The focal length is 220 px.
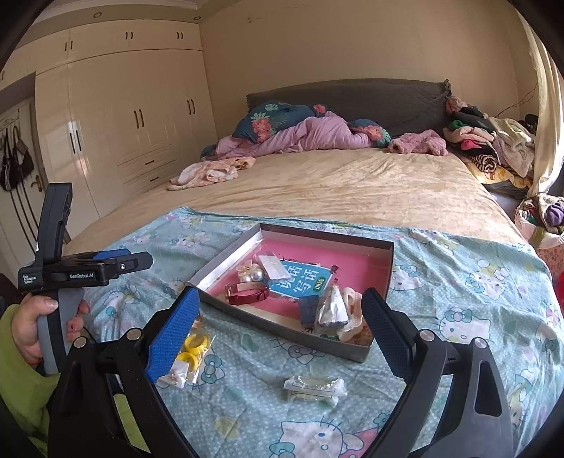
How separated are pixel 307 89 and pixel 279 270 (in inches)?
83.96

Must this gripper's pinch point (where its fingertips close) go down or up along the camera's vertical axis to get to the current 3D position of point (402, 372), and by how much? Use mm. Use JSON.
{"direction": "down", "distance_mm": 18}

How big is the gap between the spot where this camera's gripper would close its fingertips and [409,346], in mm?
83

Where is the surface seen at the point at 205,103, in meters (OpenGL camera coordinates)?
(-1.050, 1.791, -2.519)

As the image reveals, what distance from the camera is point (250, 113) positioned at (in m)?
1.435

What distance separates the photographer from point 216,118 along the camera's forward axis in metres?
2.719

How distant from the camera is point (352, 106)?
5.542 feet

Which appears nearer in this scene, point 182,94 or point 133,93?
point 133,93

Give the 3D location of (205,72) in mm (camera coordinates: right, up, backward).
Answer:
(-1072, 2284, -2355)

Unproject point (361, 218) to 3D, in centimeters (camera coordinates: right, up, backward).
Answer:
(20.9, 3.3, -53.0)

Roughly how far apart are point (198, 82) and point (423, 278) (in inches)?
127.25

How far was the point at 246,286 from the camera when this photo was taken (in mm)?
352

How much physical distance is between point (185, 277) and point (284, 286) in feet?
0.697

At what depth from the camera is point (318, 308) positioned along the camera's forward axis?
0.250 meters

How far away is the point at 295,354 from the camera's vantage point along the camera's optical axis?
244mm

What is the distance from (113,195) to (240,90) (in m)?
1.975

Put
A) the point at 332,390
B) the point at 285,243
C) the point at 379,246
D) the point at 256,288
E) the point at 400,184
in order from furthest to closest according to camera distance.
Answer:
the point at 400,184 > the point at 285,243 > the point at 379,246 > the point at 256,288 > the point at 332,390

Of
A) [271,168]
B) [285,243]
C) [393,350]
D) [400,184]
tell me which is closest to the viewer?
[393,350]

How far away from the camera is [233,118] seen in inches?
101.90

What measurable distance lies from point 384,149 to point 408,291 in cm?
133.1

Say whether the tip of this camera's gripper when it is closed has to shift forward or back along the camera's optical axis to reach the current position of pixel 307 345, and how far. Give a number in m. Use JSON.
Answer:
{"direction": "forward", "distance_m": 0.119}

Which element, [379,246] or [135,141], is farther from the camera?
[135,141]

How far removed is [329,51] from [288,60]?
48.9cm

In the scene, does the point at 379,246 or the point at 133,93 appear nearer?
the point at 379,246

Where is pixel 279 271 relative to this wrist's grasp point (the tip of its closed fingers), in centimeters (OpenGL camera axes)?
(-0.2, -3.4, -24.0)

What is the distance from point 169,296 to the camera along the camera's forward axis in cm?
35.8

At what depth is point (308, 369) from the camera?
0.740 feet
